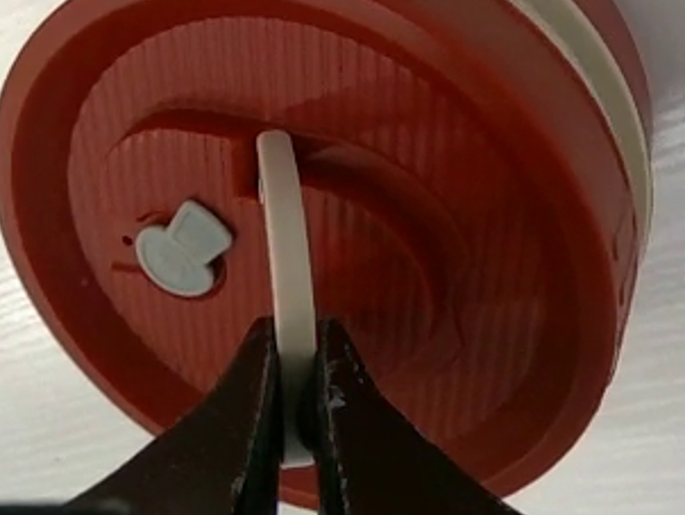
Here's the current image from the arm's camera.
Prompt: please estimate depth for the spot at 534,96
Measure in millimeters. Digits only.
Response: 123

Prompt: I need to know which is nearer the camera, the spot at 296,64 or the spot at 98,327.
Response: spot at 296,64

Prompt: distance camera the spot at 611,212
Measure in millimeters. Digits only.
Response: 131

